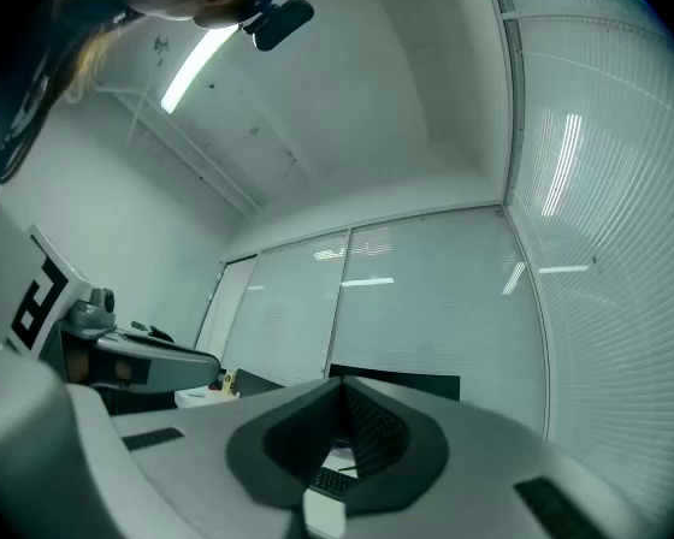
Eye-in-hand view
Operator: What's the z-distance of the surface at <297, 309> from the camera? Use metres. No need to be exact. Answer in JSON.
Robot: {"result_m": 1.4}
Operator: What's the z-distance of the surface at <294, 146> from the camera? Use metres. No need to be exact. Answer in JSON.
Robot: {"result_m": 1.9}
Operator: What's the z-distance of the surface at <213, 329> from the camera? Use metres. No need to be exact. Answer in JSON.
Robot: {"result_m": 1.9}
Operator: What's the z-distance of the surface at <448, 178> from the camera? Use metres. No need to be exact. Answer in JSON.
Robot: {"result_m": 1.2}
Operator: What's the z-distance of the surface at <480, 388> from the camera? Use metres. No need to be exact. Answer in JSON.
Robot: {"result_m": 0.6}
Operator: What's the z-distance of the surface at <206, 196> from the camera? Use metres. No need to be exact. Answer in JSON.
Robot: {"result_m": 2.3}
